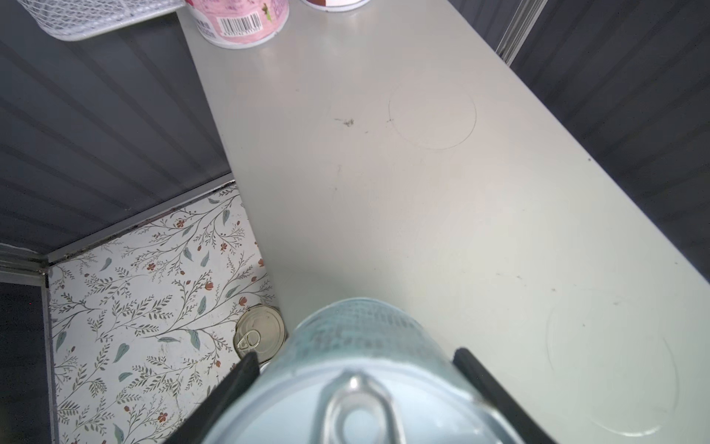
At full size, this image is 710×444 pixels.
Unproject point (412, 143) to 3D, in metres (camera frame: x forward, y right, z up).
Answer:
(0.164, 0.038, 0.048)

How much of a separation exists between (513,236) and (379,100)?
0.119 metres

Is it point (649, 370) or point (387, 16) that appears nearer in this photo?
point (649, 370)

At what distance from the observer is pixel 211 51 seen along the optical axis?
192 mm

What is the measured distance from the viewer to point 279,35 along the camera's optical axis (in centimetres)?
19.7

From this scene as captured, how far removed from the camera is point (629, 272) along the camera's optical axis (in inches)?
5.33

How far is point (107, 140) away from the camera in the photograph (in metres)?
0.404

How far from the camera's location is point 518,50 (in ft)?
2.184

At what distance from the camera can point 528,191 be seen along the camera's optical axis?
15.2cm

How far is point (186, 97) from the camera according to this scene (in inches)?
16.01

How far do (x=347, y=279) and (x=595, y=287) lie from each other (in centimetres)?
13.3

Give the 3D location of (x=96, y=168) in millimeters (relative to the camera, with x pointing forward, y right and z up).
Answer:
(432, -450, 88)

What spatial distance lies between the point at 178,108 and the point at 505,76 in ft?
1.556

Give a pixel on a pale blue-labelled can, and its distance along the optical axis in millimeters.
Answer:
[358,388], 51 millimeters

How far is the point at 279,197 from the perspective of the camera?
15.2 cm

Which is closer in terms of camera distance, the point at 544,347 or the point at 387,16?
the point at 544,347

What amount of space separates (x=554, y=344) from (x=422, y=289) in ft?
0.225
